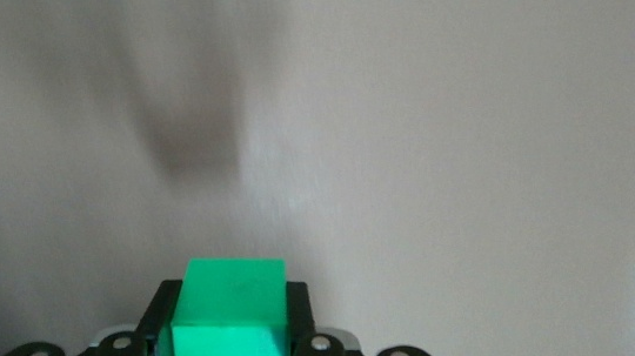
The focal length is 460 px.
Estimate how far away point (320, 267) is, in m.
0.265
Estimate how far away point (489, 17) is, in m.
0.223
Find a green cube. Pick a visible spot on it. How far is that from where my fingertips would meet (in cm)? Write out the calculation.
Where the fingertips would meet: at (233, 327), depth ≈ 16.4 cm
Green cube: at (231, 311), depth ≈ 13.2 cm
Forward = object depth - fingertip depth = 13.2 - 16.4 = -3.2 cm
Right of the fingertips ≈ 0.1 cm
Down from the fingertips ≈ -1.7 cm
Straight-line distance = √(forward² + right² + down²) = √((-3.2)² + 0.1² + (-1.7)²) = 3.6 cm
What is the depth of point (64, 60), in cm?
21.4
